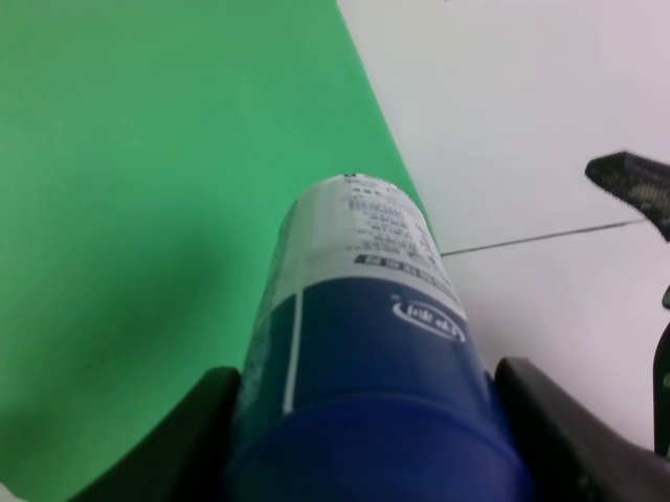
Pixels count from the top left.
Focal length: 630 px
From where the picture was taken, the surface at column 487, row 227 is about 63.2 centimeters away.
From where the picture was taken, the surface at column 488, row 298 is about 68.4 centimeters away.
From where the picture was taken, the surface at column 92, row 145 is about 41.7 centimeters away.
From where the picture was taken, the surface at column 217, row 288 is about 47.8 centimeters away.
